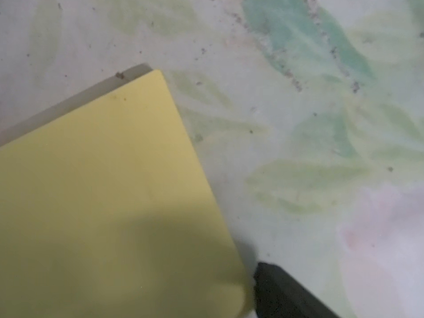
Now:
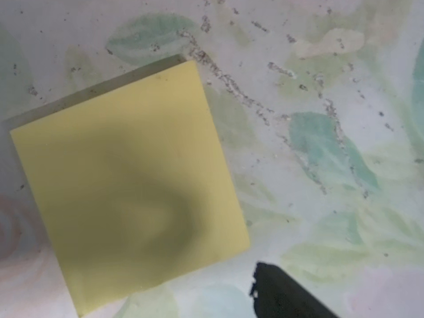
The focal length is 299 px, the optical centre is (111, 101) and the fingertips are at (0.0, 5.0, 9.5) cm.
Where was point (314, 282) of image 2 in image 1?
[295, 213]
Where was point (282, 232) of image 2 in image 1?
[244, 147]
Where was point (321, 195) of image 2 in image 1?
[293, 92]
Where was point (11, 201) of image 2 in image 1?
out of view
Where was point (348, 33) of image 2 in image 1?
out of view
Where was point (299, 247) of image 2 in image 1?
[270, 166]
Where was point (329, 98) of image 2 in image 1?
out of view
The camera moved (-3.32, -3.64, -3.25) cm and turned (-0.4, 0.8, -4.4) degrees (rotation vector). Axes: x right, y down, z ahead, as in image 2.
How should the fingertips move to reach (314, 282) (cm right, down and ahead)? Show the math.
Same point in image 1: (295, 213)
Lens distortion: small, but non-square pixels can throw off triangulation
Estimated depth ≈ 13.1 cm
Right of the camera ≈ 8.9 cm
Down from the camera ≈ 7.4 cm
From the fingertips = (right, down, depth) - fingertips = (8.9, 7.4, 13.1) - (0.0, 5.0, 9.5) = (8.9, 2.4, 3.6) cm
Between the fingers? no
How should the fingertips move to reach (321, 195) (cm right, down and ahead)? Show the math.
Same point in image 1: (293, 92)
Lens distortion: small
Corrected for the turn = (293, 92) rotated by (0.4, -0.8, 4.4) degrees = (288, 104)
Shift in y = 104 - 195 = -91 px
Pixels from centre = 104 - 101 = 3 px
Depth = (focal length · move down - pixels from centre · move ahead) / shift = (299 · (-3.64) - 3 · (-3.25)) / (-91) = (-1088.36 - (-9.75)) / (-91) = -1078.61 / (-91) = 11.9 cm
Right of the camera ≈ 8.4 cm
Down from the camera ≈ 3.5 cm
From the fingertips = (right, down, depth) - fingertips = (8.4, 3.5, 11.9) - (0.0, 5.0, 9.5) = (8.4, -1.5, 2.4) cm
Between the fingers? no
